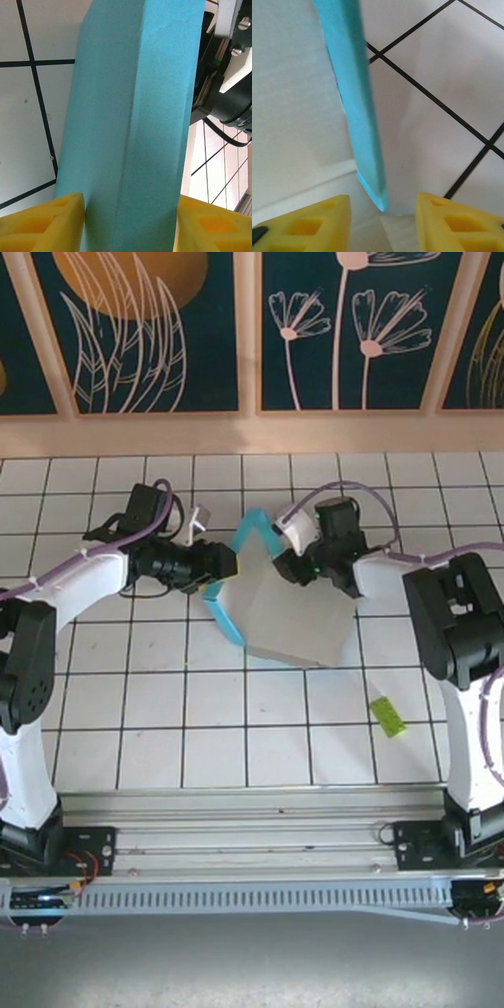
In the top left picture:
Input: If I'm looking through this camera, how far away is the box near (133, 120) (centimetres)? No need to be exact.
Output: 7 centimetres, roughly.
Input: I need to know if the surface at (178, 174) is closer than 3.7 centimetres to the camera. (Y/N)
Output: N
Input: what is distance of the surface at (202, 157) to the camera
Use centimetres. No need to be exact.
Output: About 40 centimetres from the camera.
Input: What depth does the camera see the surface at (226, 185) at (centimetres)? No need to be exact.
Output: Roughly 51 centimetres from the viewpoint.
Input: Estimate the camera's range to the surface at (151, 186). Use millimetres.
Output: I'd say 74 millimetres.
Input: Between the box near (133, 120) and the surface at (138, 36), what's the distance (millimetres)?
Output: About 32 millimetres apart.
